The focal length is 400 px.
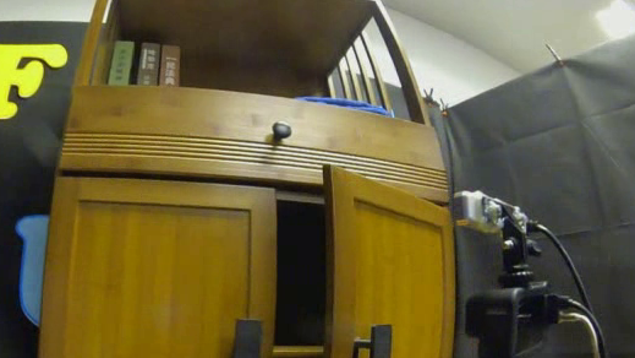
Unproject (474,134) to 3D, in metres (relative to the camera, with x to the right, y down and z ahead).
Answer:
(0.652, -0.228, 1.508)

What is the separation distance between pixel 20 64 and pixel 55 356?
98.4 centimetres

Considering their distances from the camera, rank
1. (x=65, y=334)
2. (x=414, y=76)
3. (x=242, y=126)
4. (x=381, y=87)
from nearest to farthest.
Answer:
(x=65, y=334), (x=242, y=126), (x=414, y=76), (x=381, y=87)

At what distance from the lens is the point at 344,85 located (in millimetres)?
1045

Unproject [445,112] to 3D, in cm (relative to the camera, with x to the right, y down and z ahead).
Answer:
(58.4, -34.3, 165.2)

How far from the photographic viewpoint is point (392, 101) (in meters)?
1.41

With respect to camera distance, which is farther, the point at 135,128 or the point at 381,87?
the point at 381,87

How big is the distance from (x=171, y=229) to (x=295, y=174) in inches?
7.22

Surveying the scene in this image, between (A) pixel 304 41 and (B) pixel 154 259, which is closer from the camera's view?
(B) pixel 154 259

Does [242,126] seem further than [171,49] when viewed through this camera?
No

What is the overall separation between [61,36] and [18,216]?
2.219ft

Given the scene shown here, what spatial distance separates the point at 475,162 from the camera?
1464mm

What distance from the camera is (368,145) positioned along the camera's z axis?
0.60 m

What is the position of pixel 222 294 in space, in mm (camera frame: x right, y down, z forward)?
(-109, 155, 433)

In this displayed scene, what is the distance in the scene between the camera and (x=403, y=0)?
7.682 ft

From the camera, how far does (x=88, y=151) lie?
1.412ft

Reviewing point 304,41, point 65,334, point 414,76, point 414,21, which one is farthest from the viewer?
point 414,21

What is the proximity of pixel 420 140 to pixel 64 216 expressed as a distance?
54.8 centimetres

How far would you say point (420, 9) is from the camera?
2400 millimetres

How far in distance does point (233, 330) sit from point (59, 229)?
251mm

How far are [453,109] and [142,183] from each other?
1.48 meters

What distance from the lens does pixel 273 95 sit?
1.05 meters

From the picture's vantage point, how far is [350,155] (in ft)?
1.89
